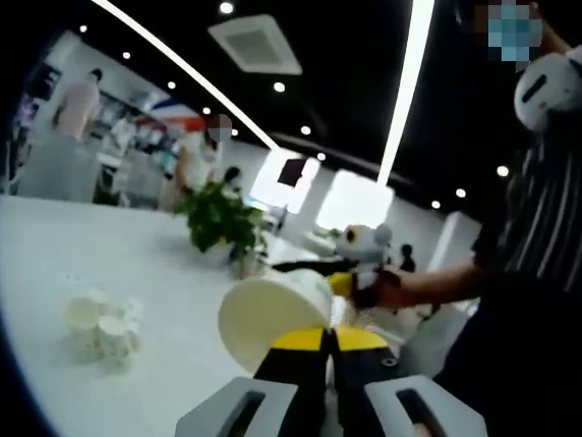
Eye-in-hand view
Operator: Give me the depth of the spot at pixel (373,275). Tell me briefly.
Robot: 11.2 in from the camera.
Operator: Can you tell how far the spot at pixel (222,216) is from the camera? Tell me briefly.
Robot: 29.6 in from the camera.
Operator: Please give distance of the spot at pixel (303,137) from the spot at pixel (373,275). Tell me briefly.
Robot: Straight line: 199.8 in.
